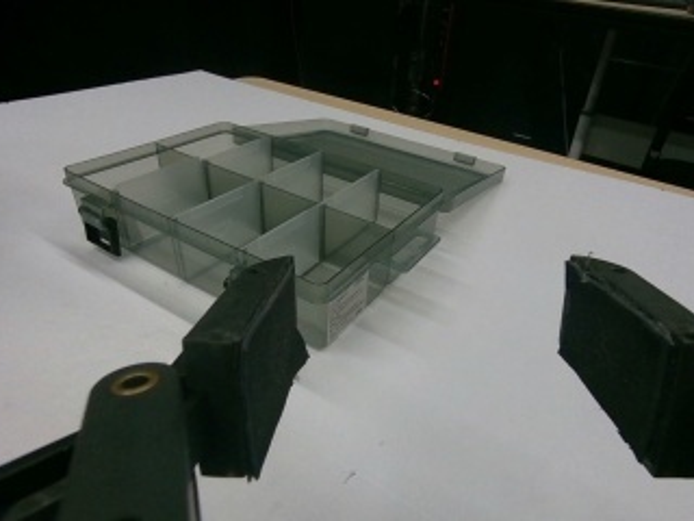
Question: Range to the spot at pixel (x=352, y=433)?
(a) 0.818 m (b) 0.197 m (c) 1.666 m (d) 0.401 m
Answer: b

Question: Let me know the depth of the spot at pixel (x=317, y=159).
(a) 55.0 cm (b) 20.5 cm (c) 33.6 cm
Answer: c

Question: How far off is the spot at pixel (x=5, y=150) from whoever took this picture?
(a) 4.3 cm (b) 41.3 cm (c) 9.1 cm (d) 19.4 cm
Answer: b

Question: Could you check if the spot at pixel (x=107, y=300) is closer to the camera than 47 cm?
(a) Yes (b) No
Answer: a

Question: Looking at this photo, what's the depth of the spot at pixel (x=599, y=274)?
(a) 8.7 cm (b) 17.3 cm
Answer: a

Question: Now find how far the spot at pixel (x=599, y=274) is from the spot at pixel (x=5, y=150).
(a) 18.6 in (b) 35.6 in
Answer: a

